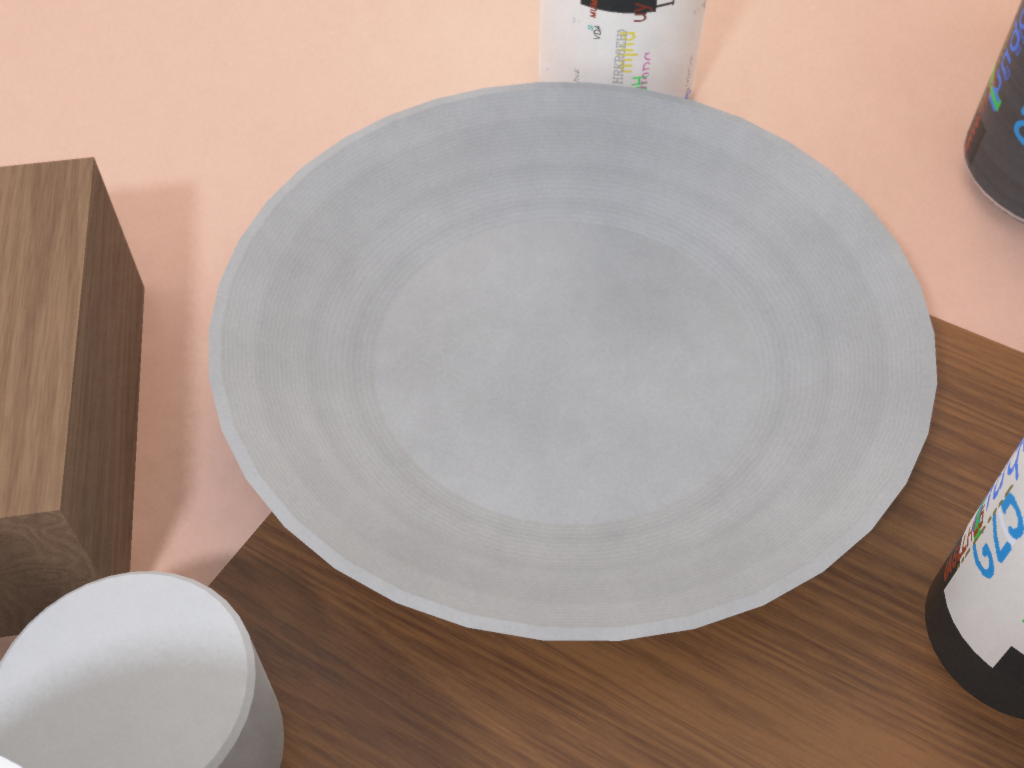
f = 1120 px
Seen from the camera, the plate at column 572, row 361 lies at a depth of 0.31 metres.
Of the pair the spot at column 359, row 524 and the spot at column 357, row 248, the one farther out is the spot at column 357, row 248.
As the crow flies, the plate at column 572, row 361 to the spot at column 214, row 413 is 0.10 metres.
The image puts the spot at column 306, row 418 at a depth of 0.28 metres.
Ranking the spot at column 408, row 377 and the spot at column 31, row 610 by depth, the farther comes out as the spot at column 408, row 377.
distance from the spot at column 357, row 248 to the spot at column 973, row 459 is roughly 0.18 metres
